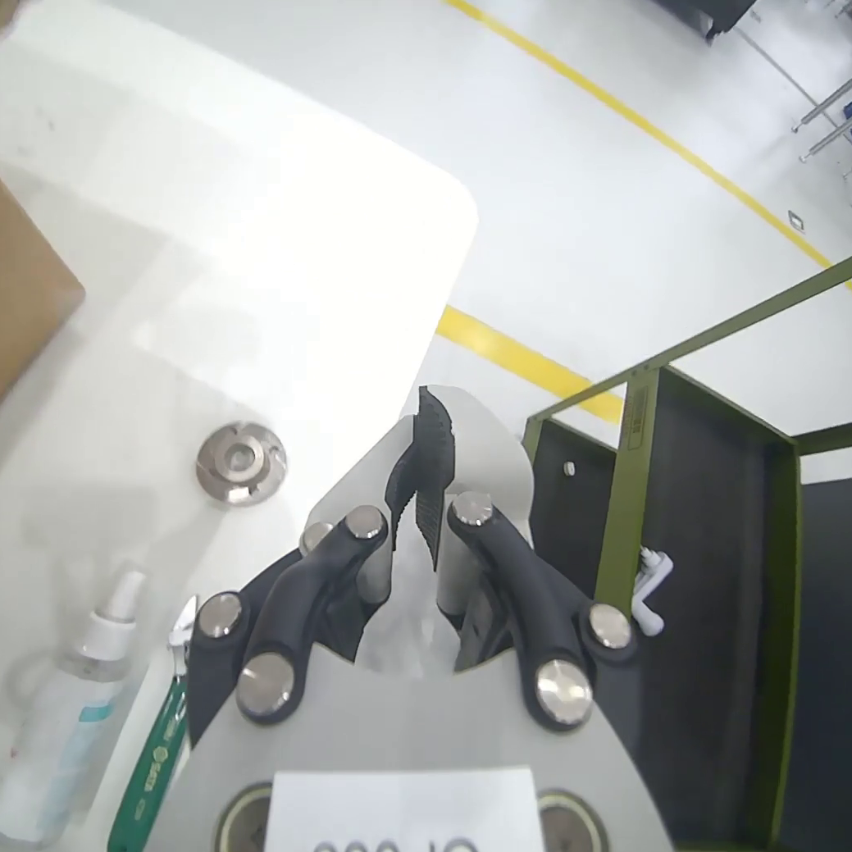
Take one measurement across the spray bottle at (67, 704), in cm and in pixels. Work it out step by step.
True size ≈ 3.7 cm
Endpoints: (37, 692), (106, 721)
Apparent size = √((106 - 37)² + (721 - 692)²) = 75 px
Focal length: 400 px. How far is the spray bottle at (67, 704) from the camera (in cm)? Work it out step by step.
Distance from the camera = focal length · true size / apparent size = 400 · 3.7 / 75 = 19.7 cm
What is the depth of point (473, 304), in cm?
111.1
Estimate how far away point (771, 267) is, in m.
1.65
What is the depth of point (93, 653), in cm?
19.7
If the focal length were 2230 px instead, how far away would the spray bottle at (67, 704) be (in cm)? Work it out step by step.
Distance from the camera = focal length · true size / apparent size = 2230 · 3.7 / 75 = 110.0 cm
